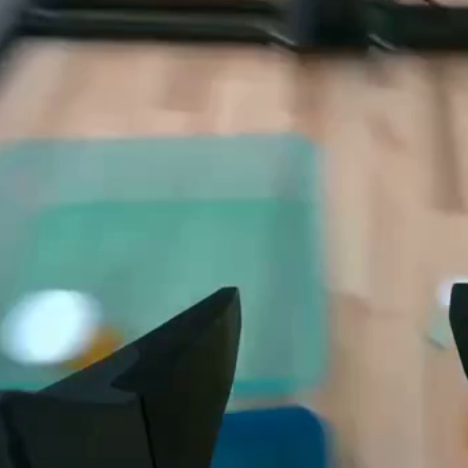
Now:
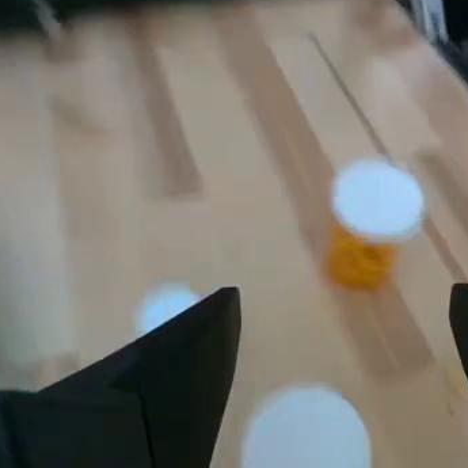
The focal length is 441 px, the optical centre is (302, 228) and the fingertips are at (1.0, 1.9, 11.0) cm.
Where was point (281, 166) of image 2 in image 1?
out of view
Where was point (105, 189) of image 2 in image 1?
[399, 191]
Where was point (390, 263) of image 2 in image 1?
out of view
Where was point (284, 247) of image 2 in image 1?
out of view
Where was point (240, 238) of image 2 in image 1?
out of view
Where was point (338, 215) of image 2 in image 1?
out of view
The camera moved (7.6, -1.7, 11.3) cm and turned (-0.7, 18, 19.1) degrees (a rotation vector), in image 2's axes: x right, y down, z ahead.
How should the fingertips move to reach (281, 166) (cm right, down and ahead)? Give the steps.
Match in image 1: out of view, so can't triangulate
Depth by eye ~ 31.0 cm
Right of the camera = (x - centre x) * depth / focal length = (281 - 302) * 31.0 / 441 = -1.5 cm
Down from the camera = (y - centre y) * depth / focal length = (166 - 228) * 31.0 / 441 = -4.4 cm
From the fingertips = (right, down, depth) - fingertips = (-1.5, -4.4, 31.0) - (1.0, 1.9, 11.0) = (-2.5, -6.3, 20.0) cm
Between the fingers? no
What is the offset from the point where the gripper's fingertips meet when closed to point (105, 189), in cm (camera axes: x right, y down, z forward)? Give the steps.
Match in image 1: (399, 191)
Lens distortion: small
Corrected for the turn = (399, 191) rotated by (0.7, -18, -19.1) degrees = (243, 180)
Disparity in x = 243 - 105 = 138 px
Pixels from centre = 243 - 302 = -59 px
Depth = (focal length * move right - pixels from centre * move ahead) / disparity = (441 * 7.6 - (-59) * 11.3) / 138 = (3351.6 - (-666.7)) / 138 = 4018.3 / 138 = 29.1 cm
Right of the camera = (x - centre x) * depth / focal length = (105 - 302) * 29.1 / 441 = -13.0 cm
Down from the camera = (y - centre y) * depth / focal length = (189 - 228) * 29.1 / 441 = -2.6 cm
From the fingertips = (right, down, depth) - fingertips = (-13.0, -2.6, 29.1) - (1.0, 1.9, 11.0) = (-14.0, -4.5, 18.1) cm
Between the fingers? no
